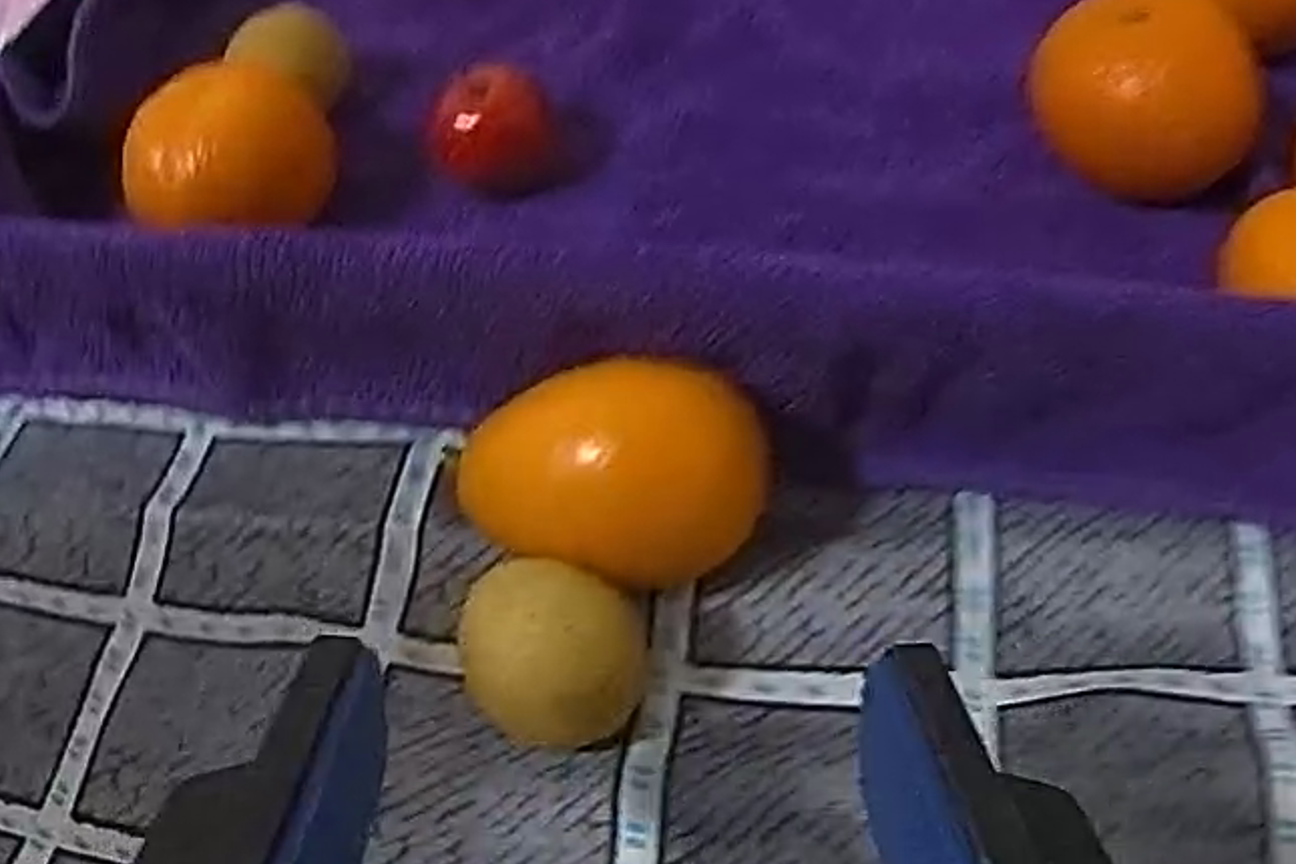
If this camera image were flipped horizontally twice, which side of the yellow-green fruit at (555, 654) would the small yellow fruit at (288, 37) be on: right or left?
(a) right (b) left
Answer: b
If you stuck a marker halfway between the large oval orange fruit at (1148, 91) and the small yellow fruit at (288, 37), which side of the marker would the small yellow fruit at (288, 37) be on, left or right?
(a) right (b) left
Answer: b
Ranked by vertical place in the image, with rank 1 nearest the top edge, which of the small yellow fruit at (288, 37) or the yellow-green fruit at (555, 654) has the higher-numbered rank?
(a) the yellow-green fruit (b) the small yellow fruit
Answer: a
